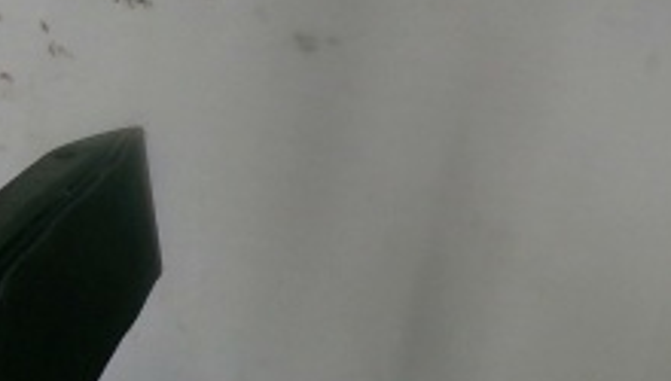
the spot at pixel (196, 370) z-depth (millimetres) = 271
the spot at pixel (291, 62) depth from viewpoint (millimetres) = 243
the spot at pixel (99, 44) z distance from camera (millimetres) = 255
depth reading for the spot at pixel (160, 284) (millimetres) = 267
